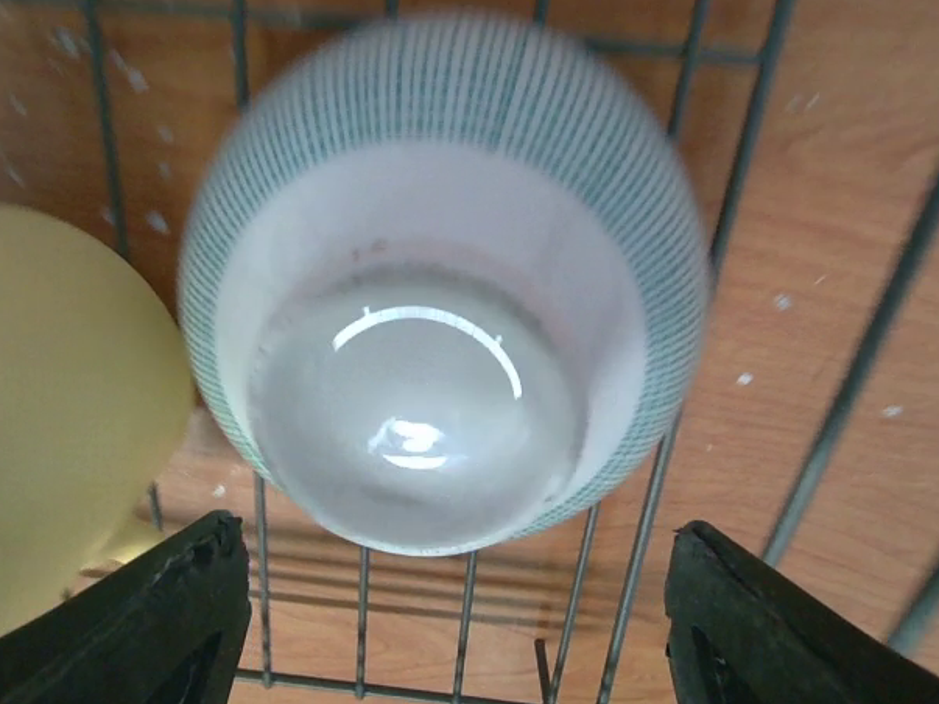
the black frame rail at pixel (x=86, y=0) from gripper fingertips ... 14 centimeters
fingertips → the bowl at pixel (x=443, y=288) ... 4 centimeters
